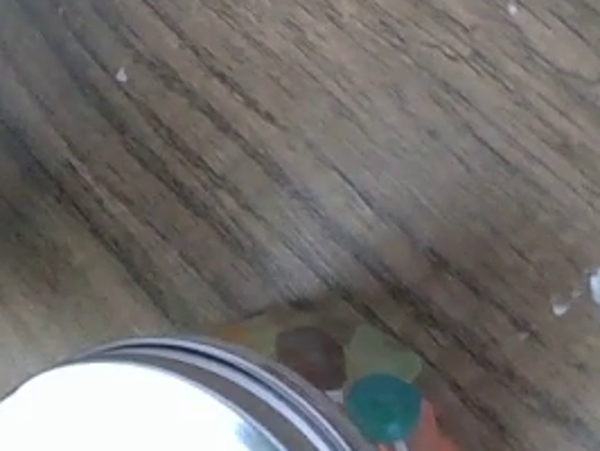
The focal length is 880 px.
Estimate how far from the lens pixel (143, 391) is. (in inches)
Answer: Roughly 5.0 inches.
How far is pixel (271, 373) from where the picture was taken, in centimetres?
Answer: Around 13.5 centimetres.
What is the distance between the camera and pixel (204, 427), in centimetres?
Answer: Somewhere near 12.3 centimetres.
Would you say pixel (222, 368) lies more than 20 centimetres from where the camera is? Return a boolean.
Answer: False
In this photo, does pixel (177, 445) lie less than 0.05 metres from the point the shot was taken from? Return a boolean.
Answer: False
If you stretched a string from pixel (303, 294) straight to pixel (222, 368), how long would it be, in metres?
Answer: They're about 0.065 metres apart.
